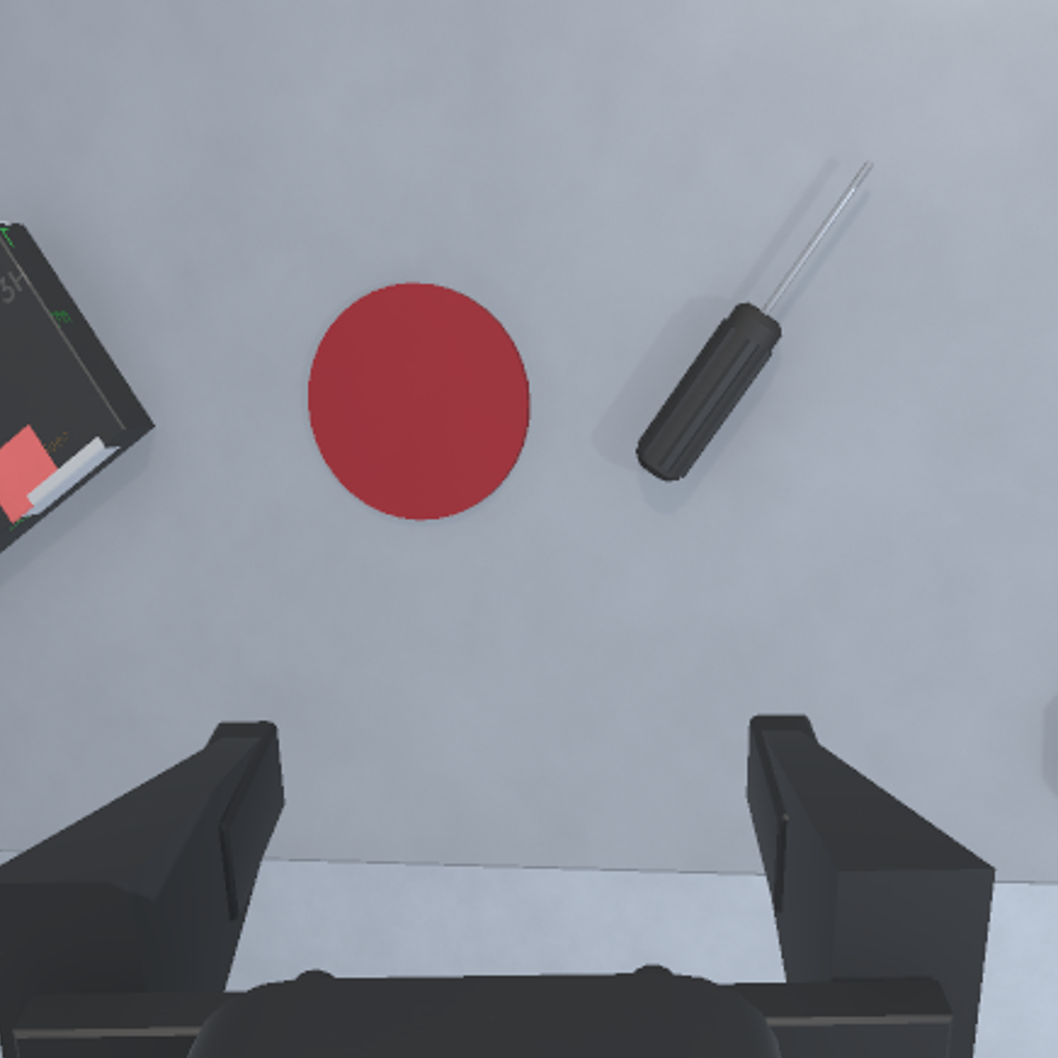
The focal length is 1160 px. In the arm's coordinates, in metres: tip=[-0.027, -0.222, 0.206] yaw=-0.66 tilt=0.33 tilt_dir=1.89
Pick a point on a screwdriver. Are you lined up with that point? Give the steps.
Screwdriver: pixel (721, 374)
Going straight down, the gripper lands at: (756, 498)
Offset right in the picture ≈ -0.011 m
Offset up in the picture ≈ 0.048 m
Picture right, in the arm's axes = (cos(yaw), sin(yaw)) = (cos(-0.66), sin(-0.66)) = (0.790, -0.613)
Picture up, in the arm's axes = (-sin(yaw), cos(yaw)) = (0.613, 0.790)
Move = offset right × picture right + offset up × picture up = -0.011 × (0.790, -0.613) + 0.048 × (0.613, 0.790) = (0.021, 0.045) m
New position = tip + move = (-0.027, -0.222) + (0.021, 0.045) = (-0.006, -0.177) m
Distance to move = √(0.021² + 0.045²) = 0.050 m
Lined up (within 0.02 m)? 0.050 ≥ 0.02, so no
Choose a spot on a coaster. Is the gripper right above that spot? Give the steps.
Coaster: pixel (418, 401)
Going straight down, the gripper lands at: (756, 498)
Offset right in the picture ≈ -0.139 m
Offset up in the picture ≈ 0.036 m
Picture right, in the arm's axes = (cos(yaw), sin(yaw)) = (cos(-0.66), sin(-0.66)) = (0.790, -0.613)
Picture up, in the arm's axes = (-sin(yaw), cos(yaw)) = (0.613, 0.790)
Move = offset right × picture right + offset up × picture up = -0.139 × (0.790, -0.613) + 0.036 × (0.613, 0.790) = (-0.088, 0.114) m
New position = tip + move = (-0.027, -0.222) + (-0.088, 0.114) = (-0.115, -0.108) m
Distance to move = √((-0.088)² + 0.114²) = 0.144 m
Lined up (within 0.02 m)? 0.144 ≥ 0.02, so no
